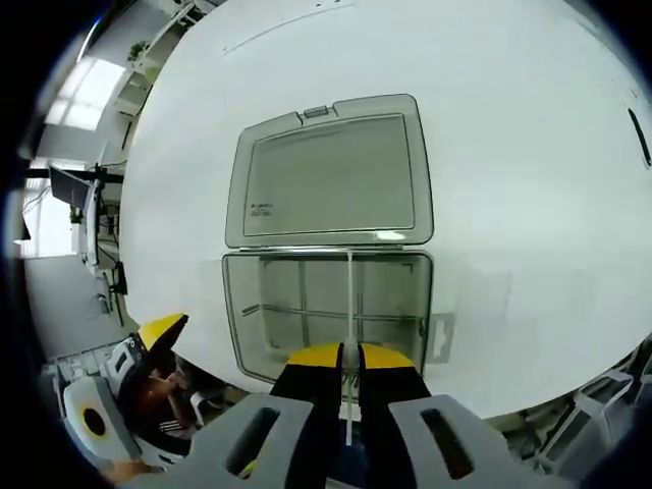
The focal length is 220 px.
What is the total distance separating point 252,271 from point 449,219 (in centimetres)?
18.5

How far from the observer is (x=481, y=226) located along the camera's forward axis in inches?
5.86

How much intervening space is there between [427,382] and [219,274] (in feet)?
0.84

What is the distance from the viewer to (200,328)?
246 mm

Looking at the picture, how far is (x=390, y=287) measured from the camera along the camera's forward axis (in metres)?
0.17

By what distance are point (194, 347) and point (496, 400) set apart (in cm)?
42.2

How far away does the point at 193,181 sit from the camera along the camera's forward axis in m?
0.24

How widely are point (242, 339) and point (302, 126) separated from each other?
0.673 feet

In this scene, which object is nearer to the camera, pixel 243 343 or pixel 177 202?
pixel 243 343

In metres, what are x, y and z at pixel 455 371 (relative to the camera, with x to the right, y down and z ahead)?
(0.105, 0.115, 0.156)

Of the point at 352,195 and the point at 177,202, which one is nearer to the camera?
the point at 352,195

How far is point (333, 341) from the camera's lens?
0.614ft

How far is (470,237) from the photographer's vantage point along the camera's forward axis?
0.15m

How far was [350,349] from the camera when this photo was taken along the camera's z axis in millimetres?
105

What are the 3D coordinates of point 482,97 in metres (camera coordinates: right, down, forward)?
(0.136, -0.147, 0.137)

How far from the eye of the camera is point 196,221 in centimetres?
23.7

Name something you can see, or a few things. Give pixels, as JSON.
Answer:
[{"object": "clear plastic box", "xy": [326, 311]}, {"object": "thin clear divider", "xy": [349, 295]}, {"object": "white table", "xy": [509, 122]}]

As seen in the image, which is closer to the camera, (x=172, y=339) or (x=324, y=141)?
(x=172, y=339)
